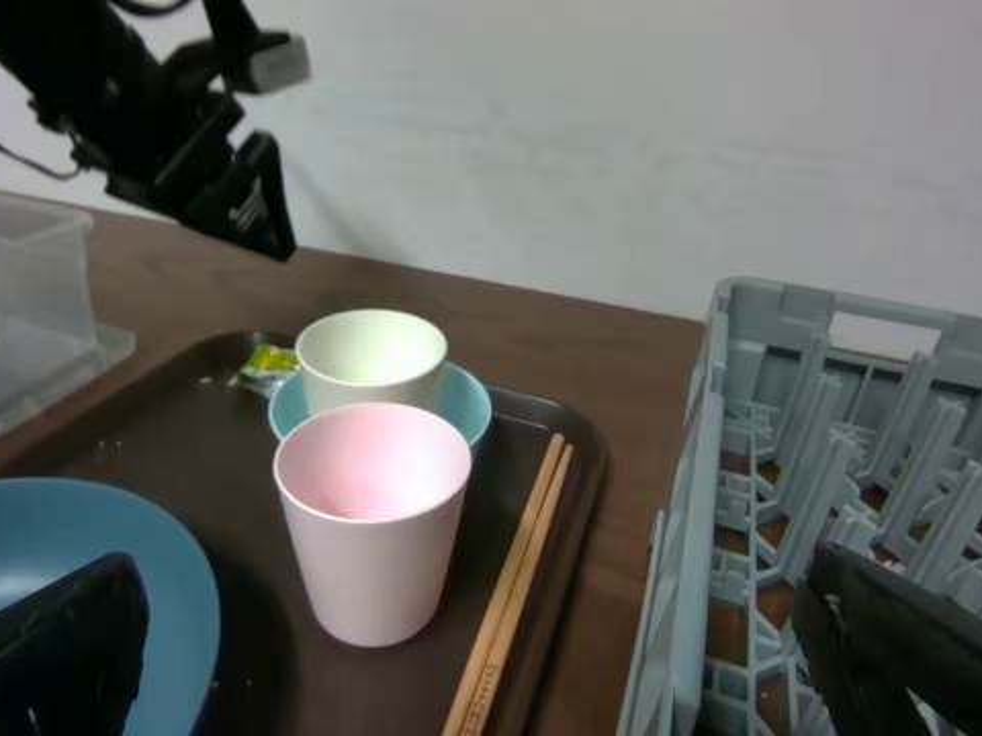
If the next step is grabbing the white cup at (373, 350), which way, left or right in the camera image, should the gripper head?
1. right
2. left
2
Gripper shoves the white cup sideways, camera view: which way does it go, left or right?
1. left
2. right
1
